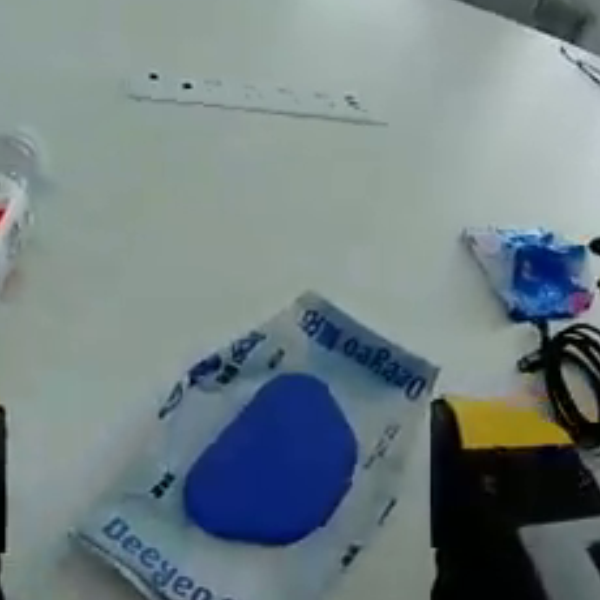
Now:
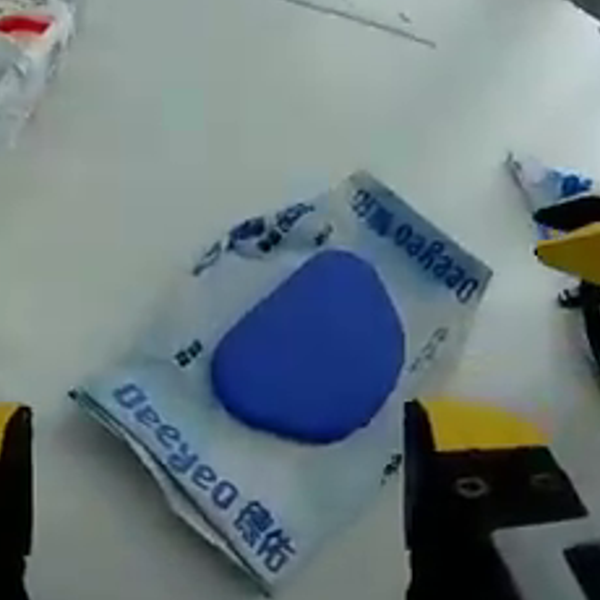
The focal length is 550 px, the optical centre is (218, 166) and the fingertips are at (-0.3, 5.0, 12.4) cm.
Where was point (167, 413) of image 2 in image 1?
[148, 537]
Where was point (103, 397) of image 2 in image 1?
[93, 534]
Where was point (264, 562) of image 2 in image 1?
out of view
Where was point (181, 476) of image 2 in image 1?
[163, 588]
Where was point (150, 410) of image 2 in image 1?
[133, 538]
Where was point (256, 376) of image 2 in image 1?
[224, 496]
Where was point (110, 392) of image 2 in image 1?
[99, 529]
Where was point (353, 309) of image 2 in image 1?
[306, 423]
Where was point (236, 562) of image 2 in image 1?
out of view
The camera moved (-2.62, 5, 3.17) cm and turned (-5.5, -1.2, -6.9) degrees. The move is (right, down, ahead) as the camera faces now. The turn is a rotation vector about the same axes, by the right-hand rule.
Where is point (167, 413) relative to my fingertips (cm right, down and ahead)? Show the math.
Match in image 1: (148, 537)
Lens distortion: too large to triangulate
Depth ~ 18.3 cm
Right of the camera ~ -1.8 cm
Down from the camera ~ 8.9 cm
From the fingertips = (right, down, depth) - fingertips = (-1.8, 8.9, 18.3) - (-0.3, 5.0, 12.4) = (-1.5, 3.9, 5.9) cm
Between the fingers? no
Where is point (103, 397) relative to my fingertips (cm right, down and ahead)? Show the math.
Match in image 1: (93, 534)
Lens distortion: too large to triangulate
Depth ~ 17.1 cm
Right of the camera ~ -3.9 cm
Down from the camera ~ 7.8 cm
From the fingertips = (right, down, depth) - fingertips = (-3.9, 7.8, 17.1) - (-0.3, 5.0, 12.4) = (-3.6, 2.8, 4.7) cm
Between the fingers? no
